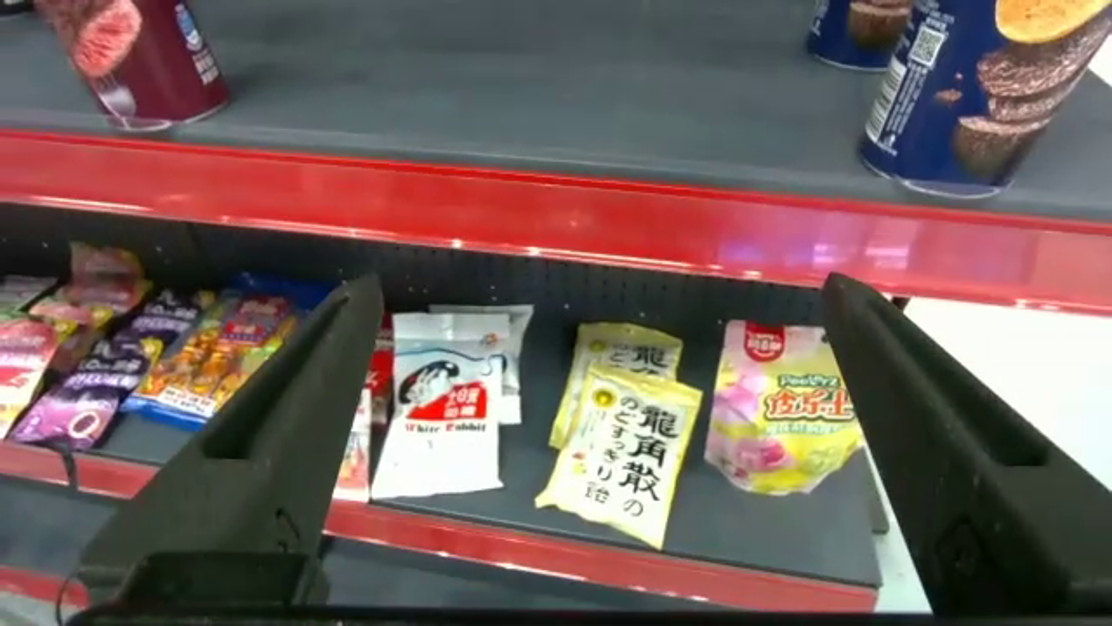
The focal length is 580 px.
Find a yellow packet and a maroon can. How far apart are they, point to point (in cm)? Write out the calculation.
Yellow packet: at (612, 484), depth ≈ 59.4 cm
Maroon can: at (141, 54), depth ≈ 27.7 cm
Difference across the image ≈ 39.6 cm
Depth difference = 59.4 - 27.7 = 31.7 cm
Total distance = √(difference across the image² + depth difference²) = √(39.6² + 31.7²) = 50.7 cm
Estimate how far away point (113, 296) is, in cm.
82.4
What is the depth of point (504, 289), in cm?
76.2
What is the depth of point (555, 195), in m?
0.271
